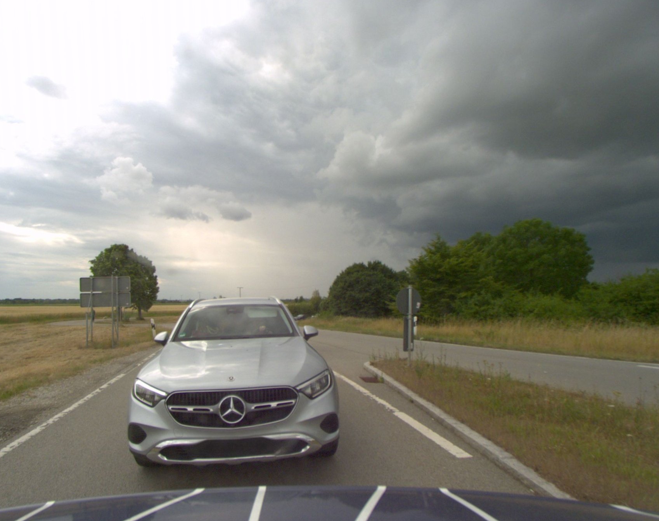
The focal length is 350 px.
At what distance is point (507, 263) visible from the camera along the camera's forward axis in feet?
96.8

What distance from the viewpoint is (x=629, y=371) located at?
9.70m

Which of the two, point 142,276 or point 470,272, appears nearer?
point 470,272

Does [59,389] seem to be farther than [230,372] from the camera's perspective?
Yes

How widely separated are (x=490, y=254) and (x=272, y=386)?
31.2 meters

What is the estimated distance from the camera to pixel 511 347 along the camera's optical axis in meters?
15.4

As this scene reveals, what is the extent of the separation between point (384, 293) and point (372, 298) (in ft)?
4.98

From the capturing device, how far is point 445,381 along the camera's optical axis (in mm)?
6719

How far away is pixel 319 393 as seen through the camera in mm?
2933

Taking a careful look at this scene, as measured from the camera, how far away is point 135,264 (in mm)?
34973

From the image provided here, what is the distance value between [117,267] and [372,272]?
28.7 meters

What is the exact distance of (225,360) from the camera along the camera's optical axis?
3337 millimetres

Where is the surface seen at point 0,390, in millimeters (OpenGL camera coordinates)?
(-6892, -2655, -5948)

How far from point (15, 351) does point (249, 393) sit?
1530cm

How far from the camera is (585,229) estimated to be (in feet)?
94.1

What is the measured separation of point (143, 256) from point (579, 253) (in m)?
41.9

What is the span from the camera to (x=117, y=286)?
13116mm

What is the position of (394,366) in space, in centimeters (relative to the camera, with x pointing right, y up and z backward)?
(141, -247, -833)

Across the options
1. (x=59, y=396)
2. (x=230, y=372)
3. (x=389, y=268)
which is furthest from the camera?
(x=389, y=268)

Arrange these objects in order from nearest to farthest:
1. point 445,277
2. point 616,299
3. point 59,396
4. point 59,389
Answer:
point 59,396
point 59,389
point 616,299
point 445,277

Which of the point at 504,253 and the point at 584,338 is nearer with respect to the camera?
the point at 584,338

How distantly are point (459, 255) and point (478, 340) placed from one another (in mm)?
11318

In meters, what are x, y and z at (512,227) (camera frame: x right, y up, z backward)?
(13.27, 2.24, -30.58)
